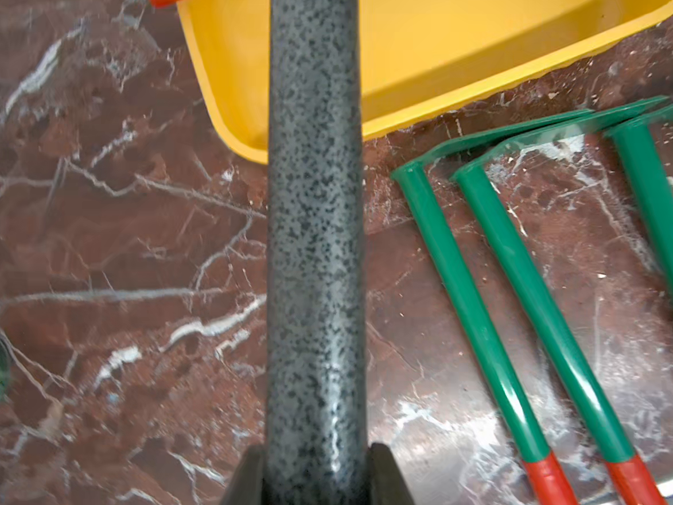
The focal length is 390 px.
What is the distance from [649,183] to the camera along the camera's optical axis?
0.299 m

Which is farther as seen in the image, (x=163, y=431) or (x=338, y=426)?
(x=163, y=431)

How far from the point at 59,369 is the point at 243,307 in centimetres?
18.7

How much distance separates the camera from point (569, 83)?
0.331 metres

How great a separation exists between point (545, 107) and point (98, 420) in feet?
1.551

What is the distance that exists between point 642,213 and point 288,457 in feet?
1.119

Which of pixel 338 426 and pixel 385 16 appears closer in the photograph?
pixel 338 426

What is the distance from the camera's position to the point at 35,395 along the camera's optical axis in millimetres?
354

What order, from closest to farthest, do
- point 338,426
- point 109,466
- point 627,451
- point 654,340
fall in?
point 338,426 < point 627,451 < point 654,340 < point 109,466

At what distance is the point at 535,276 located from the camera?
0.982 ft

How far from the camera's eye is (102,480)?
344 mm

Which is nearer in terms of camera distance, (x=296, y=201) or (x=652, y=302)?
(x=296, y=201)

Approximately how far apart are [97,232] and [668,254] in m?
0.478

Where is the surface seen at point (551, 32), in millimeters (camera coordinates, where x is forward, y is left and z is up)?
(332, -180, 174)

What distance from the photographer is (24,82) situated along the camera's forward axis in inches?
14.70

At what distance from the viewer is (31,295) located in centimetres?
36.0

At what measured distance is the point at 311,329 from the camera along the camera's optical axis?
0.080 metres

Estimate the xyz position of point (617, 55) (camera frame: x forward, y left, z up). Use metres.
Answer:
(0.330, -0.232, 0.153)

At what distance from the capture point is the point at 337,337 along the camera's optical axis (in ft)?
0.265

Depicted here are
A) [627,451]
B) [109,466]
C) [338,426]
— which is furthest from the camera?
[109,466]

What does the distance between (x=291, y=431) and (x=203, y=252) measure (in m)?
0.296

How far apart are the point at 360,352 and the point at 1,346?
1.414 ft

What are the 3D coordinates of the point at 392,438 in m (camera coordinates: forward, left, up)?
(0.327, -0.046, -0.145)
